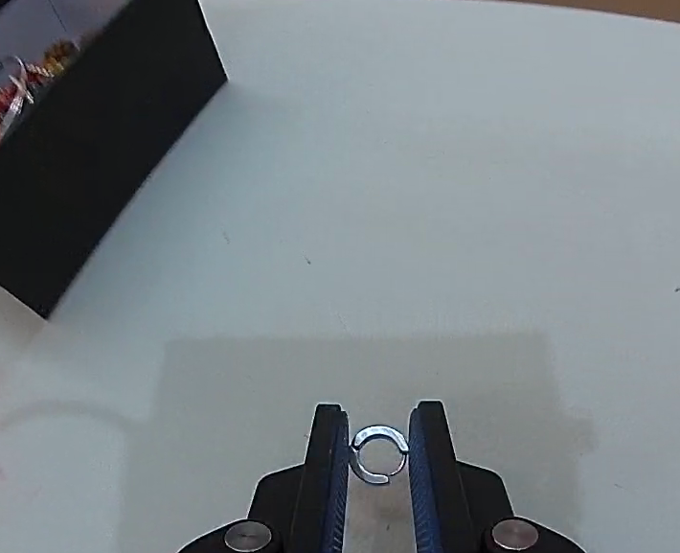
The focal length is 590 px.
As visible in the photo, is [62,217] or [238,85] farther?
[238,85]

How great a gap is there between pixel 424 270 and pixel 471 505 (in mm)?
86

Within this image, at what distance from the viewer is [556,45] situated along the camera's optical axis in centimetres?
20.0

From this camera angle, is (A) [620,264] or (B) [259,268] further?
(B) [259,268]

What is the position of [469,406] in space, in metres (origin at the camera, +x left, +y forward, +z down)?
(-0.033, 0.144, 0.033)

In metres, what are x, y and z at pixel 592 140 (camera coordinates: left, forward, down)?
(-0.082, 0.176, -0.044)

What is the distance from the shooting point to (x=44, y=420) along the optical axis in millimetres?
163

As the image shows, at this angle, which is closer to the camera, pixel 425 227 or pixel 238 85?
pixel 425 227

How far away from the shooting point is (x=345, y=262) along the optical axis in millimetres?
171

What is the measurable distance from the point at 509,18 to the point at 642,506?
18.2 centimetres

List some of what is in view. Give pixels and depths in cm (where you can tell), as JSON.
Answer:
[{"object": "box", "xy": [98, 151], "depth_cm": 17.7}, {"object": "small silver ring", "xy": [380, 453]}]

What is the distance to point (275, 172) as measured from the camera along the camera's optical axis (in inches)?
7.57

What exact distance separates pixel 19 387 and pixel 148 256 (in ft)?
0.203

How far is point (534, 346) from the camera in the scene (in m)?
0.148

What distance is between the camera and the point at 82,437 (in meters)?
0.158

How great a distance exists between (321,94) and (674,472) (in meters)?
0.167

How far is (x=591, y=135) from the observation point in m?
0.177

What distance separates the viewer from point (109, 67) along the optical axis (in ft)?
0.544
